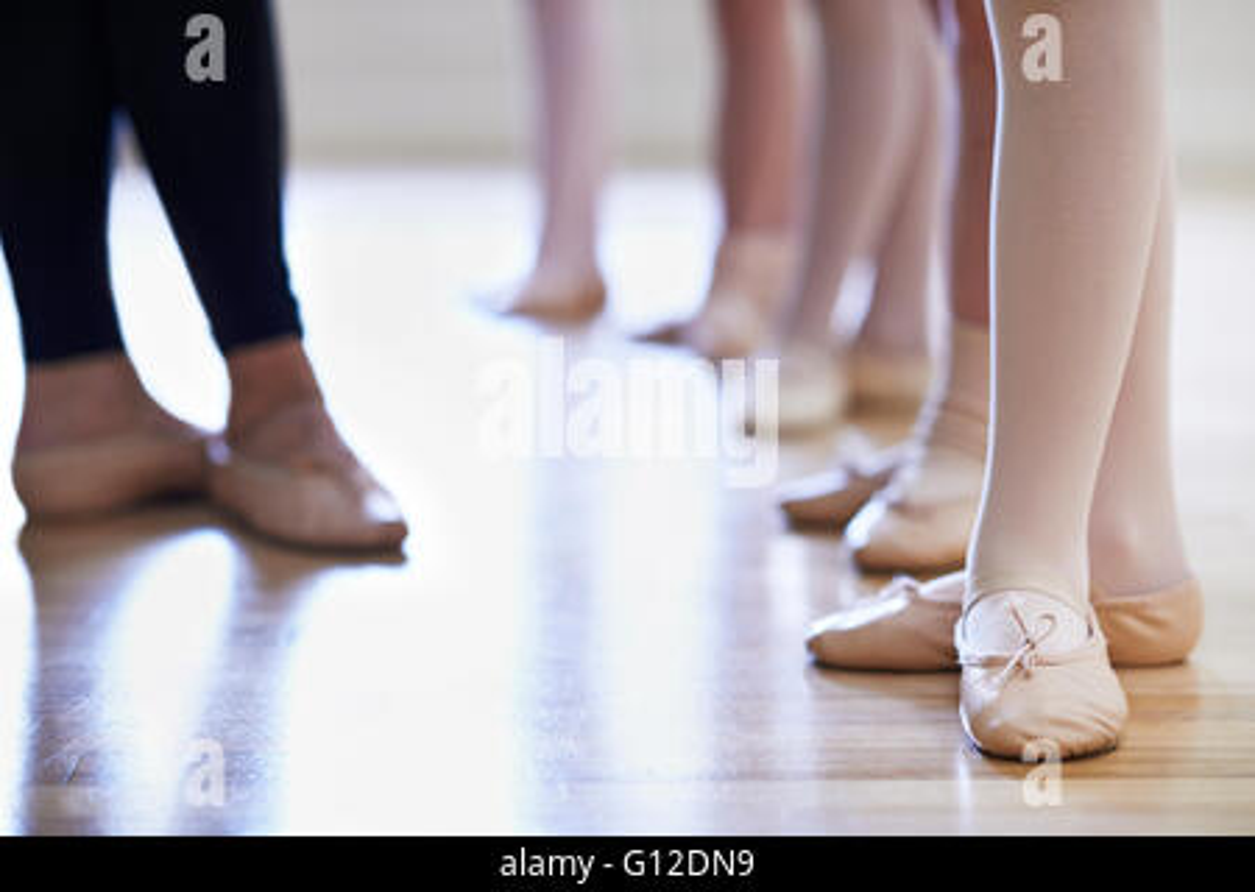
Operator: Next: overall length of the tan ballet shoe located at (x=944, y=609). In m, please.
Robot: 0.2 metres.
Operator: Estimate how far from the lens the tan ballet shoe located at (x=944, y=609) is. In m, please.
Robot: 1.3 metres.
